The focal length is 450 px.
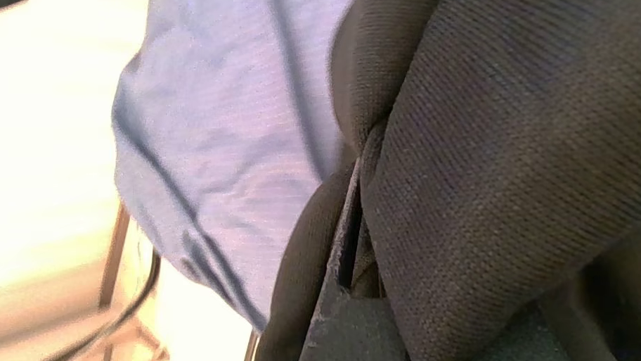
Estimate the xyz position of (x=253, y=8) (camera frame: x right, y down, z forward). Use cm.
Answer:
(-5.6, -14.5, 38.3)

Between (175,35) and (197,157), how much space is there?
0.123 m

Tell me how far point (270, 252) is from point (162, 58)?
0.230 meters

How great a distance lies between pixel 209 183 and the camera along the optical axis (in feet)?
1.470

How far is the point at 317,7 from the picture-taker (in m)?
0.338

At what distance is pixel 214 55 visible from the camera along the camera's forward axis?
0.420 meters

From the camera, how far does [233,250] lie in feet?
1.479

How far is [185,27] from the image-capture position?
1.460ft

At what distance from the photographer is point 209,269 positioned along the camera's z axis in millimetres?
484

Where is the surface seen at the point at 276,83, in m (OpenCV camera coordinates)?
(-0.035, -0.079, 0.371)

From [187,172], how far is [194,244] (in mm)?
75

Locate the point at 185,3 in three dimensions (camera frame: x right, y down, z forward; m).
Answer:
(-0.130, -0.171, 0.444)

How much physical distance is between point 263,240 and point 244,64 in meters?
0.155

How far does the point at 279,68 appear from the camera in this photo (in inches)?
14.48

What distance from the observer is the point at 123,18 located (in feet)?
4.284

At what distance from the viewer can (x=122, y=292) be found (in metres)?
1.645

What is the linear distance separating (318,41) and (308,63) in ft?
0.060

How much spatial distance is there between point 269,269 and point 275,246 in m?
0.030
